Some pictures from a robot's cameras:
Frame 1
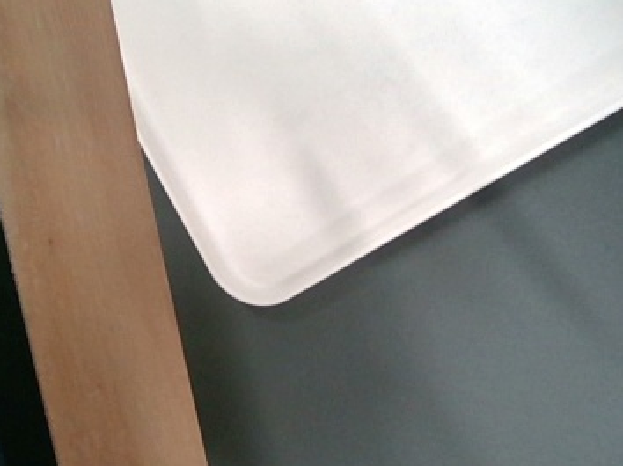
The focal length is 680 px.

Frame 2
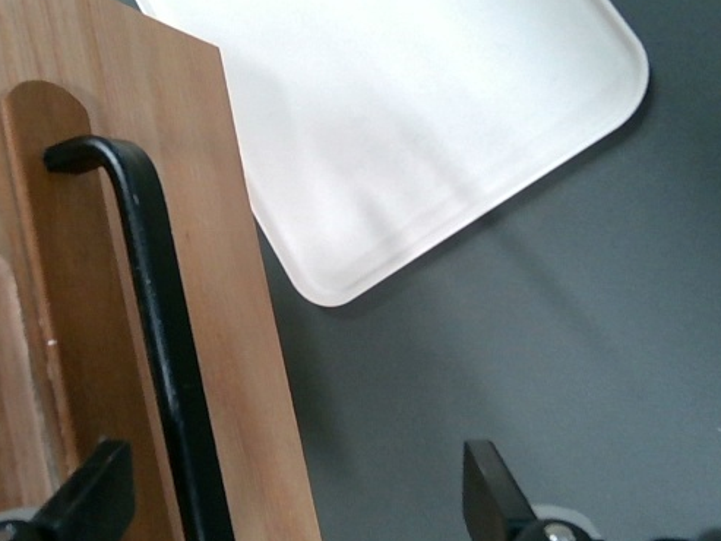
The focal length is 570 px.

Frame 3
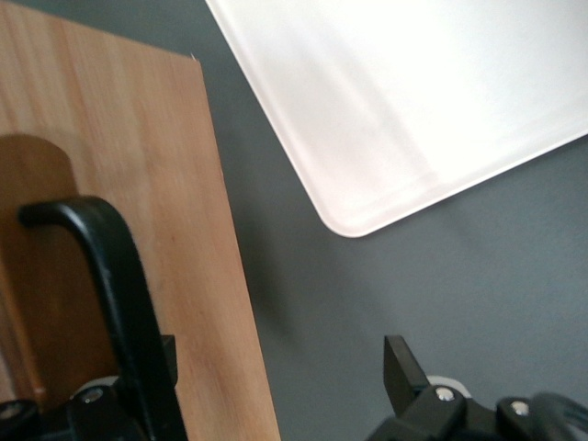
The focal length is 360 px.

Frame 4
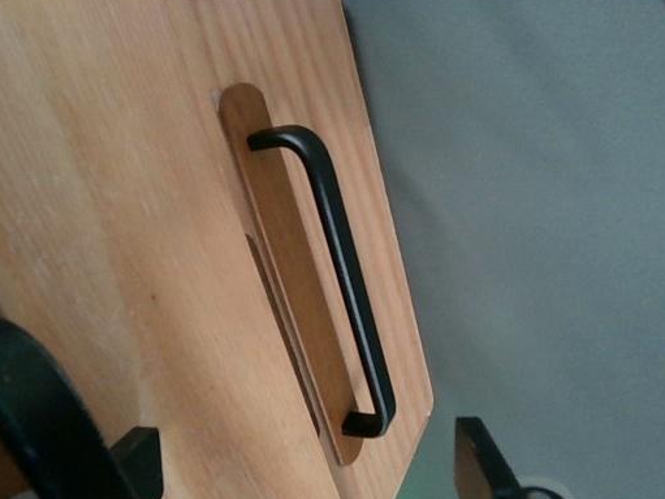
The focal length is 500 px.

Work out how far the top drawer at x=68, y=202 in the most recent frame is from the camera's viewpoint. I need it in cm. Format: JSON {"result_cm": 13.8}
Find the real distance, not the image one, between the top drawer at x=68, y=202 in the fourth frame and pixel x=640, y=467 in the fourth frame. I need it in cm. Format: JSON {"result_cm": 40.6}
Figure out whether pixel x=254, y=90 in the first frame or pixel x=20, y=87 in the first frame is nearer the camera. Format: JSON {"result": "pixel x=20, y=87 in the first frame"}
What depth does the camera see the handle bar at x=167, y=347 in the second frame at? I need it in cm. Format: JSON {"result_cm": 14.2}
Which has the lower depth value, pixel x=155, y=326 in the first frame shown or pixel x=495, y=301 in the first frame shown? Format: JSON {"result": "pixel x=155, y=326 in the first frame shown"}
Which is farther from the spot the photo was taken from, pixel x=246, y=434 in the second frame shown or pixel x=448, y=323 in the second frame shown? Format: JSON {"result": "pixel x=448, y=323 in the second frame shown"}
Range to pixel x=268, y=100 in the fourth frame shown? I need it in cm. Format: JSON {"result_cm": 23.1}
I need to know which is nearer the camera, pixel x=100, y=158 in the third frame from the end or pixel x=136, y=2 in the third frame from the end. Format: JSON {"result": "pixel x=100, y=158 in the third frame from the end"}
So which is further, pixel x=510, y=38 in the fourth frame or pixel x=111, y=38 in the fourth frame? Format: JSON {"result": "pixel x=510, y=38 in the fourth frame"}
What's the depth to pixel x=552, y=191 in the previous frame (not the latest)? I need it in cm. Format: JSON {"result_cm": 27.4}
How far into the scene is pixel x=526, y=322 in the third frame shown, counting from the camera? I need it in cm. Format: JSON {"result_cm": 30.3}
